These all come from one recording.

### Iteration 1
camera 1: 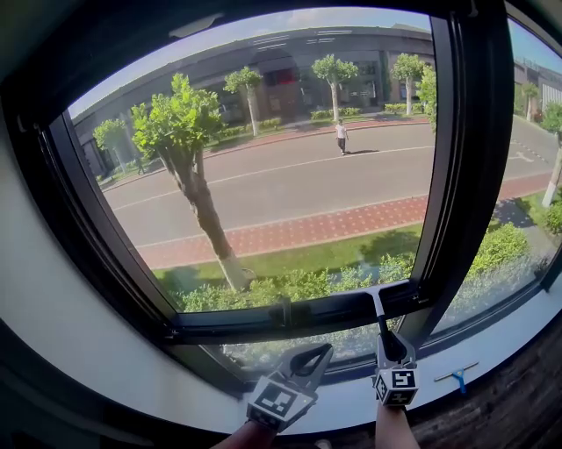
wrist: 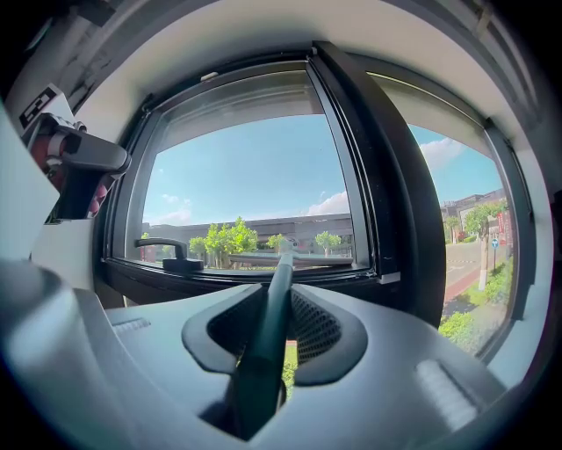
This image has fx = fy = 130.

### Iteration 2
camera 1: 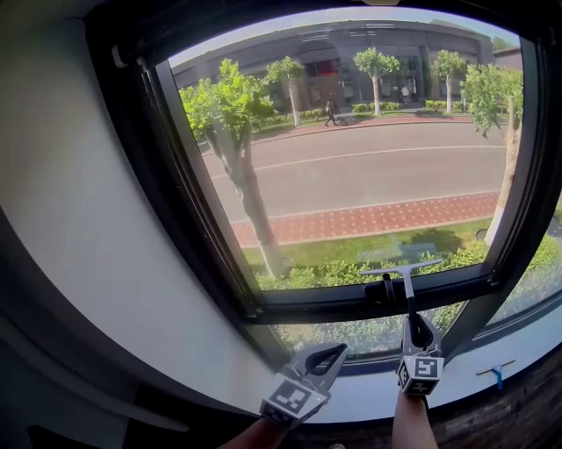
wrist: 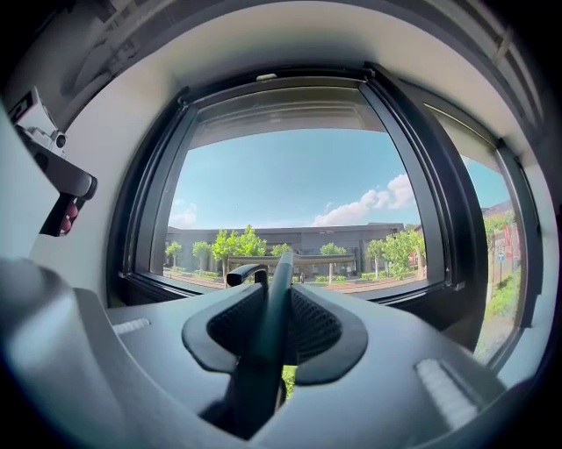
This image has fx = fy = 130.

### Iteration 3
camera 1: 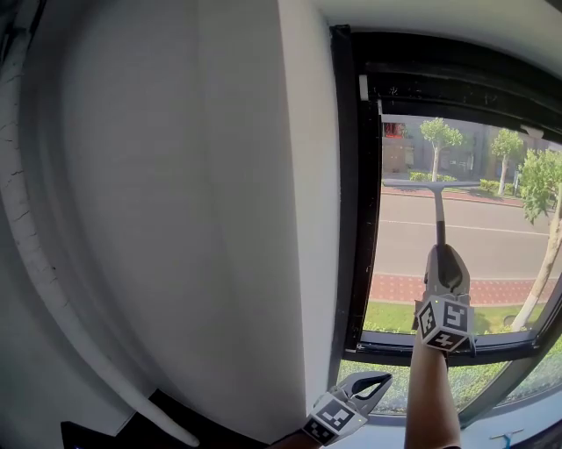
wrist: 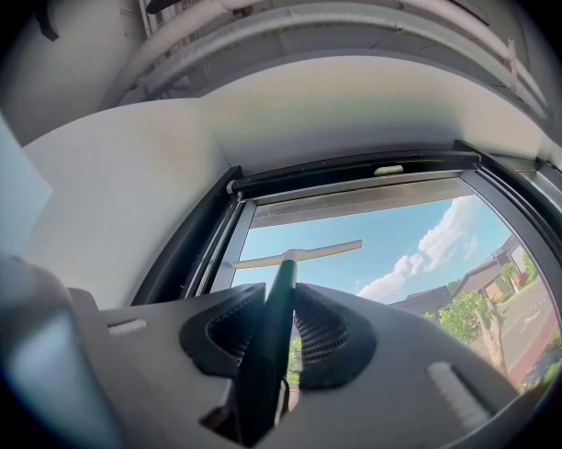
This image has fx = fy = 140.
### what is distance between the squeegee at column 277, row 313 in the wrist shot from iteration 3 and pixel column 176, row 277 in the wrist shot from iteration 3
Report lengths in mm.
184 millimetres.

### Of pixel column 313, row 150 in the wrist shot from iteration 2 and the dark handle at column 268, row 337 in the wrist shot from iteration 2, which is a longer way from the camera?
Pixel column 313, row 150 in the wrist shot from iteration 2.

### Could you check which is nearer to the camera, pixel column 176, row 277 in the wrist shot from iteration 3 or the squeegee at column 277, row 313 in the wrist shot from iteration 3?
The squeegee at column 277, row 313 in the wrist shot from iteration 3.

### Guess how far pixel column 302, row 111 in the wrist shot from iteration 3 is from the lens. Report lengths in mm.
316 millimetres.

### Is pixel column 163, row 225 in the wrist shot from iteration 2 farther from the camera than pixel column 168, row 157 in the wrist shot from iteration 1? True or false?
False.

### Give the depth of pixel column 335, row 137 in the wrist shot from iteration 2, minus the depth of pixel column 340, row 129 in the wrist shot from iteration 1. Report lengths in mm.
127 millimetres.

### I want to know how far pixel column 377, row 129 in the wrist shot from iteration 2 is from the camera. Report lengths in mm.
337 millimetres.

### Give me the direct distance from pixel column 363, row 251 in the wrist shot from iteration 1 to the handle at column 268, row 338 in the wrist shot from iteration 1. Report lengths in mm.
216 millimetres.

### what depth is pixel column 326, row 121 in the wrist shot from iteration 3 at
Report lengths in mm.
328 millimetres.

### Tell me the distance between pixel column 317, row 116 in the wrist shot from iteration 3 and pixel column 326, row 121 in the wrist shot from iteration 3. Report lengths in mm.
31 millimetres.

